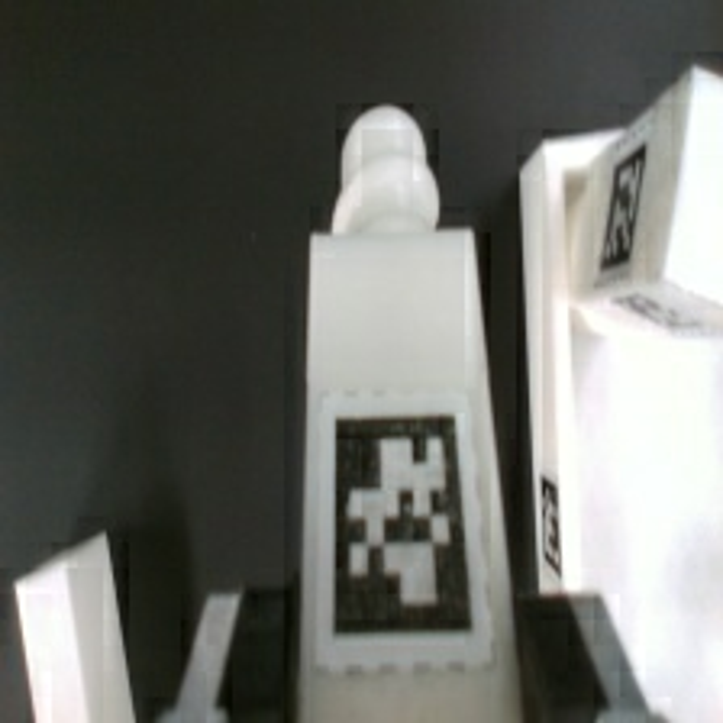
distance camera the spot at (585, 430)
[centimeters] About 21.3 centimeters
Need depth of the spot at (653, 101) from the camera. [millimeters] About 214 millimeters
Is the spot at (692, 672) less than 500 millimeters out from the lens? Yes
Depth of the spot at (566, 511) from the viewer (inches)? About 7.3 inches
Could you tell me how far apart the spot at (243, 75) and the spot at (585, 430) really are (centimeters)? About 16.8 centimeters
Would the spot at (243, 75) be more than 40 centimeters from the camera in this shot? No
